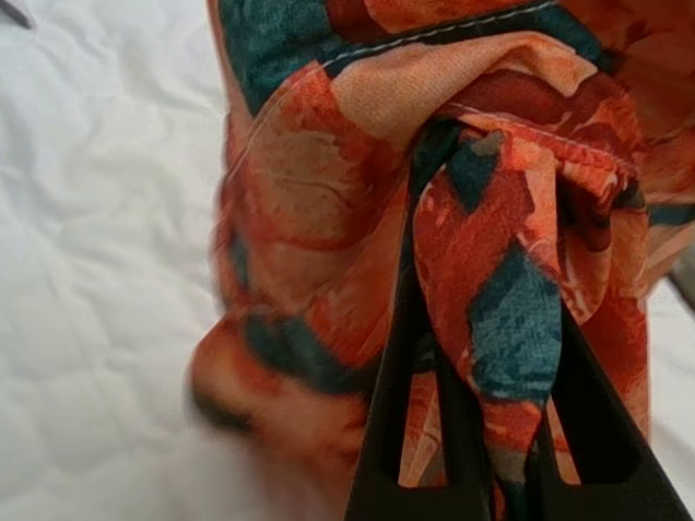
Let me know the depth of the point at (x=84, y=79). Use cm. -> 68.4 cm.
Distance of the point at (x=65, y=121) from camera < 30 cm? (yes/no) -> no
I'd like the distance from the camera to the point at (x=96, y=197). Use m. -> Estimated at 0.580 m.
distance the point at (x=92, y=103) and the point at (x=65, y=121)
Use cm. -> ~4.0 cm
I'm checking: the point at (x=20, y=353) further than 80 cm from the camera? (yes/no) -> no
